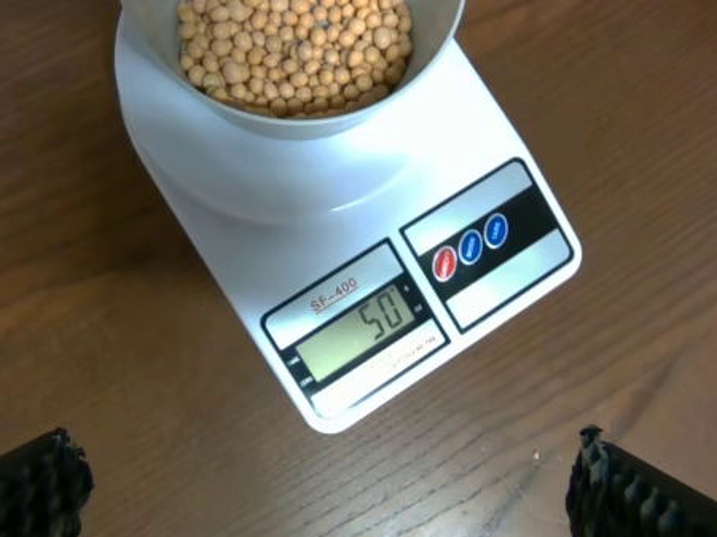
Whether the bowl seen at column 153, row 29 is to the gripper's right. No
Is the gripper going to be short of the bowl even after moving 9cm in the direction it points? Yes
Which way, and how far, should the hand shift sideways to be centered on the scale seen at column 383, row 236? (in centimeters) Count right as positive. 2.3
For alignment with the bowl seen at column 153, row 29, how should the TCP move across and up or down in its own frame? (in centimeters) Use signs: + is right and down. -6.2, -7.4
